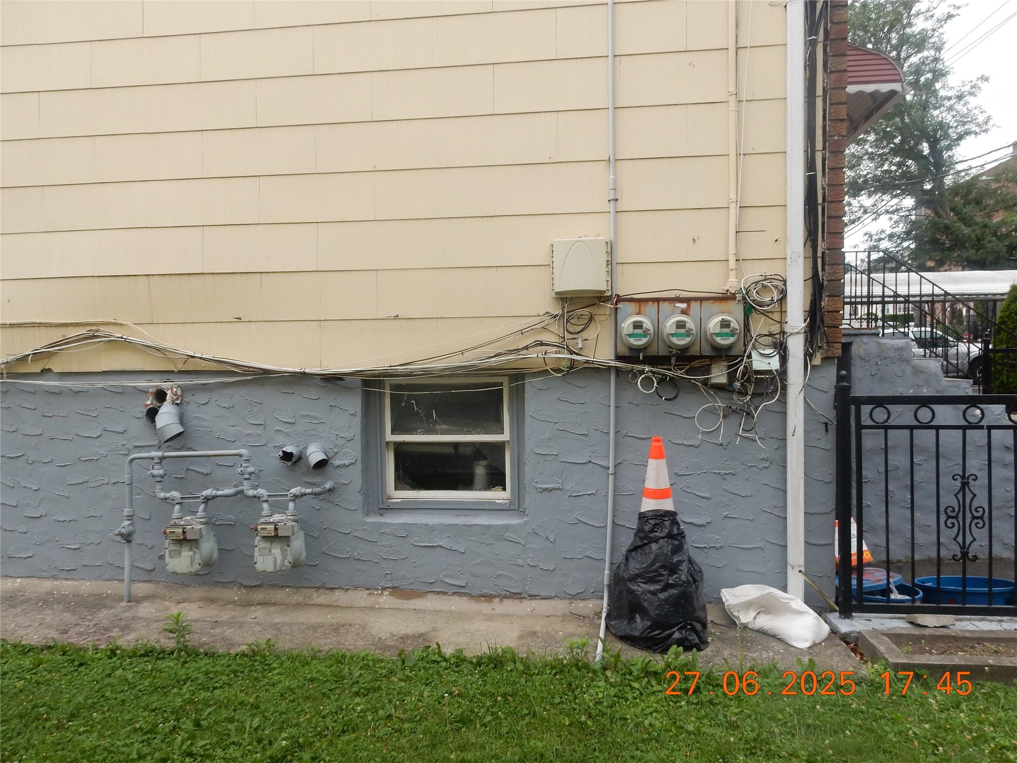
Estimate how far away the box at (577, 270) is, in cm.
411.2
